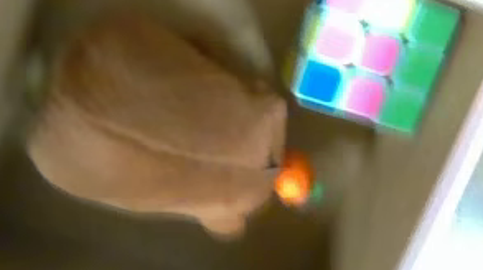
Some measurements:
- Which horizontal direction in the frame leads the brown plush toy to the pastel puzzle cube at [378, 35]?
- right
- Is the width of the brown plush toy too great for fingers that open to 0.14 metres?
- no
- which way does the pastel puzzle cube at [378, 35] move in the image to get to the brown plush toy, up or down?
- down
